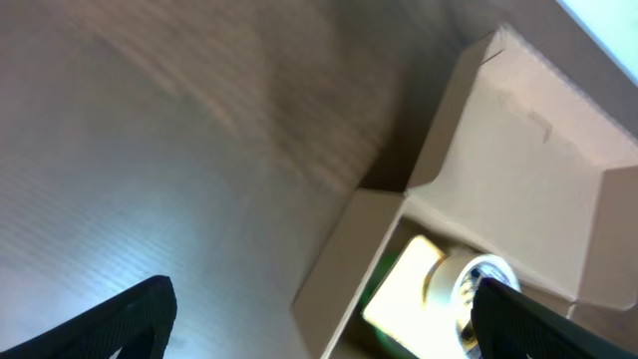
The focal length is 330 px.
| lateral correction for the box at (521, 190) | right |
| the box forward distance from tips along the gripper's pointing direction | 16.1cm |
